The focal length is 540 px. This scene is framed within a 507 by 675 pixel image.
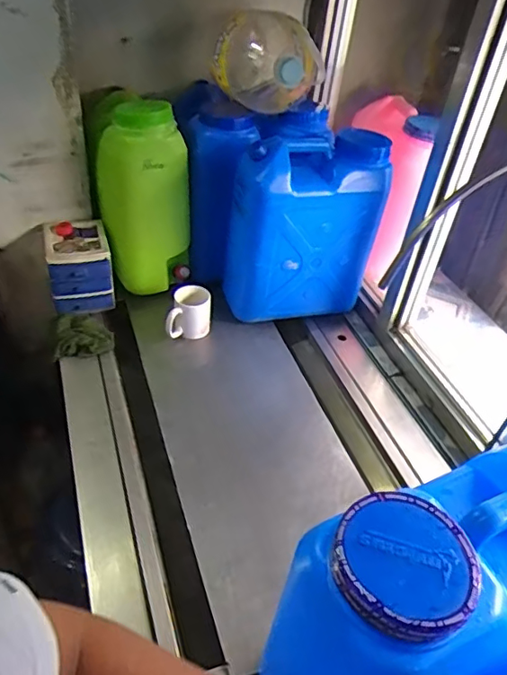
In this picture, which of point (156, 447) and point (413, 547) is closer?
point (413, 547)

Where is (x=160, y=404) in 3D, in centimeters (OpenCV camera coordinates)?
(-19.5, 14.0, 113.4)

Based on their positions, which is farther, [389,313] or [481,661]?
[389,313]

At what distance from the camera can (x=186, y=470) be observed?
3.279 feet

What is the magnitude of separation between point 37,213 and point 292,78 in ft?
2.15

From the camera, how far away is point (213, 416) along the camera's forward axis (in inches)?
42.97

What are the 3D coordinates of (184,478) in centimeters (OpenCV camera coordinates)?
(-12.6, 25.9, 98.9)

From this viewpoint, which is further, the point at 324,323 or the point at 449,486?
the point at 324,323

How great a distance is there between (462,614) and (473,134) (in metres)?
0.83

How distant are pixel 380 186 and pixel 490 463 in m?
0.72

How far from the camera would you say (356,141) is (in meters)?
1.09

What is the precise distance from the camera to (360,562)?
43.3 centimetres

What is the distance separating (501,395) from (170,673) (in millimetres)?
1086

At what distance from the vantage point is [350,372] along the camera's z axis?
4.045 feet

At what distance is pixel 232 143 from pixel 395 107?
446 mm

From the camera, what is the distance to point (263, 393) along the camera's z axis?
1107 mm

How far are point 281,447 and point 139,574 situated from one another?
32.9 centimetres

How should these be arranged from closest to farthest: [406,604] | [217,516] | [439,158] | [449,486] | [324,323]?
[406,604]
[449,486]
[217,516]
[439,158]
[324,323]

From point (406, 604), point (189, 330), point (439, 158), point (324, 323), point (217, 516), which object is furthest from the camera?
point (324, 323)

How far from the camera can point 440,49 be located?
4.590ft

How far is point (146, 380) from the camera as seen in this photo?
119.6 cm

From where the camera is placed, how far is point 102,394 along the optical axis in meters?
1.10

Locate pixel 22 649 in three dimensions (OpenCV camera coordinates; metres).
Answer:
(-0.133, 0.180, 0.311)
